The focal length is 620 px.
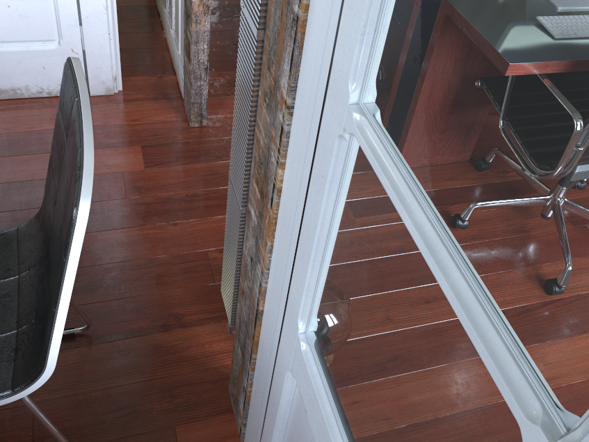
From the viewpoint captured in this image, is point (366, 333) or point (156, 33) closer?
point (366, 333)

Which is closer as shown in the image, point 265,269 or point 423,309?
point 423,309

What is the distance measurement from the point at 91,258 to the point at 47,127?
71cm

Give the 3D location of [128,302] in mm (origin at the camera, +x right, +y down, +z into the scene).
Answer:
(-499, 243, 1885)

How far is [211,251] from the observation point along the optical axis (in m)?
2.06

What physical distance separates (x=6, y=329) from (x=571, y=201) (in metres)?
1.16

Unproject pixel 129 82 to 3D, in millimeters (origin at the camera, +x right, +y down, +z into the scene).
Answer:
(-722, -606, 2672)

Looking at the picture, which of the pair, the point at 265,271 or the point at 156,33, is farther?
the point at 156,33

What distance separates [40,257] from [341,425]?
770 millimetres

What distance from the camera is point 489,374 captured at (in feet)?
1.69

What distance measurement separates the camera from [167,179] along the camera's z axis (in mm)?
2274

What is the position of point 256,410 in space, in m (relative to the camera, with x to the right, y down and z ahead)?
(-0.09, 0.42, 1.42)

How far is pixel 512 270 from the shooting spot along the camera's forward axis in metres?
0.47

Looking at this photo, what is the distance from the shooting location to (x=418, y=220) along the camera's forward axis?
1.90 ft

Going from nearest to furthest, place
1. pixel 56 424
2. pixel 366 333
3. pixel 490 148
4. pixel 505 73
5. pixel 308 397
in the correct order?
pixel 505 73
pixel 490 148
pixel 366 333
pixel 308 397
pixel 56 424

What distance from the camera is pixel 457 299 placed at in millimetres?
522

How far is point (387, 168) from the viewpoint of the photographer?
628 millimetres

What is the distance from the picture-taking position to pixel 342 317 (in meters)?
0.84

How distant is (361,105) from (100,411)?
128cm

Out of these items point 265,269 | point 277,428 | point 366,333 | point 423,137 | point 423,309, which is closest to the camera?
point 423,137

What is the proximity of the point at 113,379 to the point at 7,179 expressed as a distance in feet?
2.97

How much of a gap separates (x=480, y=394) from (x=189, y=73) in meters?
2.04

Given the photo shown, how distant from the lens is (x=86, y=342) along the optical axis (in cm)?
177
